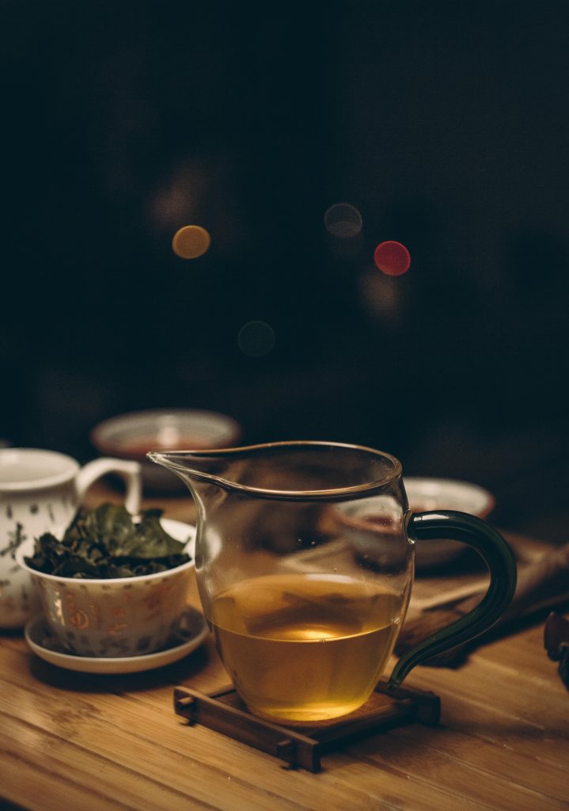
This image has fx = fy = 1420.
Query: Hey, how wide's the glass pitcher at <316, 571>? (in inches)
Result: The real-world width of the glass pitcher at <316, 571> is close to 5 in.
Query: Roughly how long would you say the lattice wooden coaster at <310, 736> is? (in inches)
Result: The length of the lattice wooden coaster at <310, 736> is about 4 in.
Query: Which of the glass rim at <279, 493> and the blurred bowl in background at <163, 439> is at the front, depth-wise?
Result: Out of the glass rim at <279, 493> and the blurred bowl in background at <163, 439>, closest to the camera is the glass rim.
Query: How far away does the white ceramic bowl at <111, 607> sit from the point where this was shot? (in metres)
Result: The distance from the camera to the white ceramic bowl at <111, 607> is 0.59 m.
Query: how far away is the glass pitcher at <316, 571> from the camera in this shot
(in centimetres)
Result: The glass pitcher at <316, 571> sits 55 cm from the camera.
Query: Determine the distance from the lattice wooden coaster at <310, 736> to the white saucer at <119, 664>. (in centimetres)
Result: The actual distance between the lattice wooden coaster at <310, 736> and the white saucer at <119, 664> is close to 10 cm.
